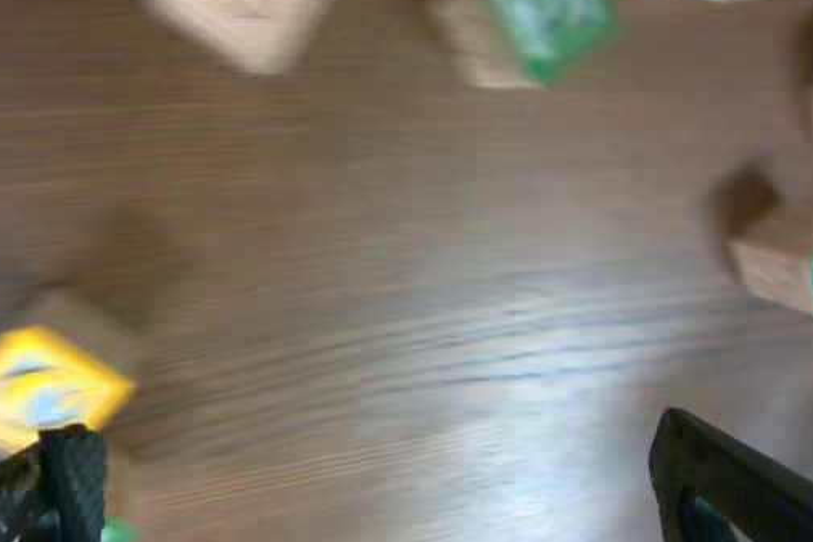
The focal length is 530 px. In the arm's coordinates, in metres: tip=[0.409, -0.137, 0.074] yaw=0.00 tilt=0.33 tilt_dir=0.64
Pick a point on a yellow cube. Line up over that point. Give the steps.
Yellow cube: pixel (36, 391)
Spot straight below the gripper: (291, 304)
Offset right in the image: about -0.069 m
Offset up in the image: about -0.007 m
Image right, in the arm's axes = (cos(yaw), sin(yaw)) = (cos(0.00), sin(0.00)) = (1.000, 0.000)
Image up, in the arm's axes = (-sin(yaw), cos(yaw)) = (0.000, 1.000)
Move = offset right * image right + offset up * image up = -0.069 * (1.000, 0.000) + (-0.007) * (0.000, 1.000) = (-0.069, -0.007) m
Target = tip + move = (0.409, -0.137) + (-0.069, -0.007) = (0.340, -0.144) m
Length of the move = sqrt((-0.069)^2 + (-0.007)^2) = 0.069 m
Lined up before moving (within 0.02 m)? 0.069 >= 0.02, so no
